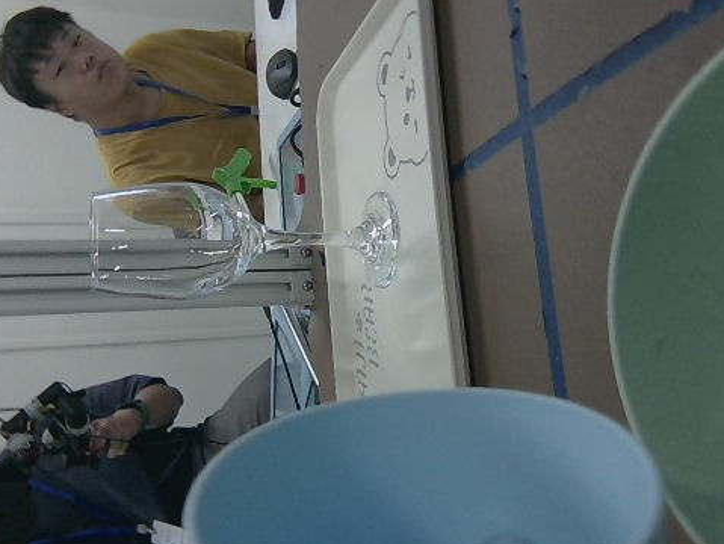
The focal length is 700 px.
What's the z-distance of pixel (333, 159) from the camera (centimeters)? Return JSON.
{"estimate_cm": 61.3}
What's the distance to pixel (526, 361) from the camera position (centimeters)? Return JSON.
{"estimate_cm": 33.9}
So is pixel (250, 76) further from the camera than 100 cm, would you say? Return JSON.
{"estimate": true}
